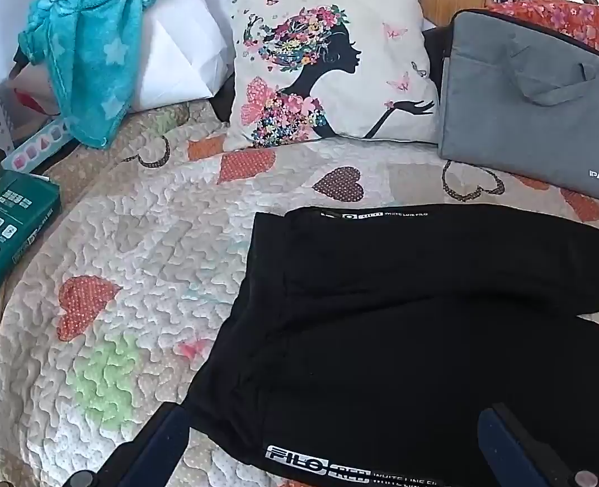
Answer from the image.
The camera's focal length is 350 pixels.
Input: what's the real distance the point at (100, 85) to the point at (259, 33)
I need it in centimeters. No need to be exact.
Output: 31
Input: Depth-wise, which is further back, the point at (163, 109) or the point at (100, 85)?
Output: point at (163, 109)
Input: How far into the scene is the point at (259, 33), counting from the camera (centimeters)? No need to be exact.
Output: 54
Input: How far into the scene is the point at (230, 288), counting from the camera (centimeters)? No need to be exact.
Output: 36
